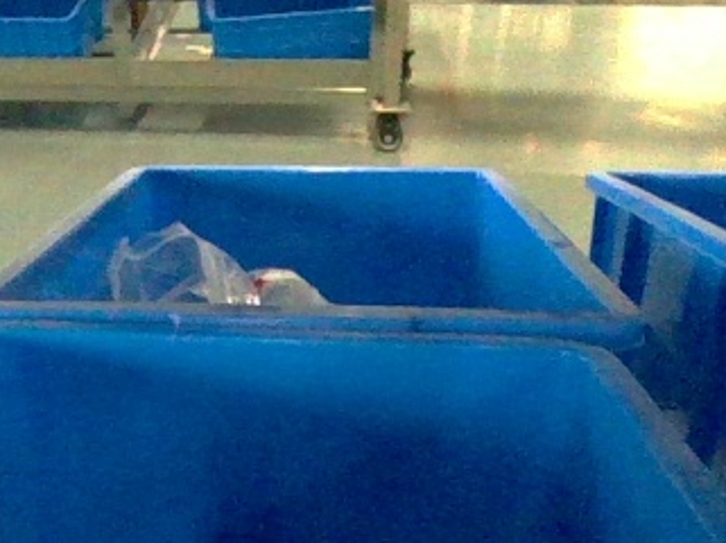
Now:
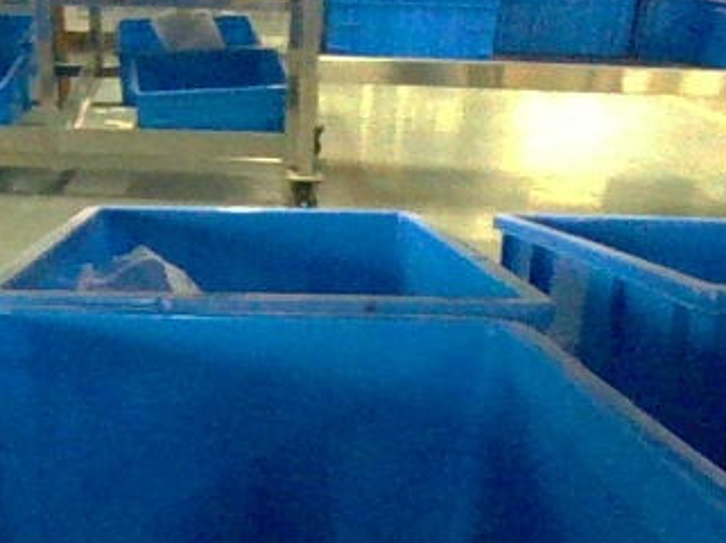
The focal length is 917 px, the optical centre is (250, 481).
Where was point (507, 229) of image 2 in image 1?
[602, 191]
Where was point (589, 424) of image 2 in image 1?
[671, 515]
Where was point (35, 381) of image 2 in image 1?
[30, 406]
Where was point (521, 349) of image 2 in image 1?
[594, 382]
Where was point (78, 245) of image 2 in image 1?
[113, 216]
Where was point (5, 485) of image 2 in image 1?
[2, 518]
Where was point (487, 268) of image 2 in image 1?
[568, 260]
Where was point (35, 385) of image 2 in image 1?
[30, 411]
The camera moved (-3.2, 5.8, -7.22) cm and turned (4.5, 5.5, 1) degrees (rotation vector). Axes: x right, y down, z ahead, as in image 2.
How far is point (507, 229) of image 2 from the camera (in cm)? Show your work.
Same point in image 1: (602, 191)
Lens distortion: small
Corrected for the turn = (602, 191) rotated by (-4.5, -5.5, -1) degrees = (494, 271)
Shift in y = 271 − 229 = 42 px
Pixels from centre = 271 − 481 = -210 px
Depth = (focal length × move down − pixels from centre × move ahead) / shift = (917 × 5.8 − (-210) × (-7.22)) / 42 = (5318.6 − 1516.2) / 42 = 3802.4 / 42 = 90.5 cm
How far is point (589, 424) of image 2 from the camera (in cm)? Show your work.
Same point in image 1: (671, 515)
Lens distortion: small
Corrected for the turn = (671, 515) rotated by (-4.5, -5.5, -1) degrees = (572, 578)
Shift in y = 578 − 424 = 154 px
Pixels from centre = 578 − 481 = 97 px
Depth = (focal length × move down − pixels from centre × move ahead) / shift = (917 × 5.8 − 97 × (-7.22)) / 154 = (5318.6 − (-700.34)) / 154 = 6018.94 / 154 = 39.1 cm
